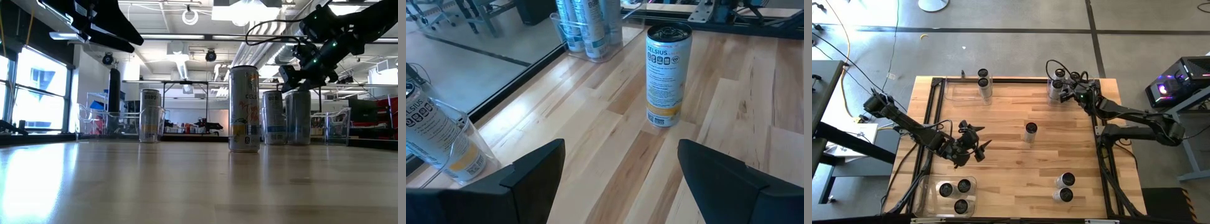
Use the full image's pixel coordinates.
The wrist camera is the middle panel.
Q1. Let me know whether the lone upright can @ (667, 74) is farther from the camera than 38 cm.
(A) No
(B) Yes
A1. (A) No

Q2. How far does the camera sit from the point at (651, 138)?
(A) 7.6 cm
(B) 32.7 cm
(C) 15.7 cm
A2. (B) 32.7 cm

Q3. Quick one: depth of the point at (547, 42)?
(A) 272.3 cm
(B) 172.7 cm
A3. (A) 272.3 cm

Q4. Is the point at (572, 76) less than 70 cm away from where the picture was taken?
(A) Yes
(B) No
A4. (A) Yes

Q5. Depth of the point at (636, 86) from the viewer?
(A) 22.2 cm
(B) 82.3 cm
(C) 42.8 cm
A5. (C) 42.8 cm

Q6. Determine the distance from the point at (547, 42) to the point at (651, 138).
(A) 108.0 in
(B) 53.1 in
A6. (A) 108.0 in

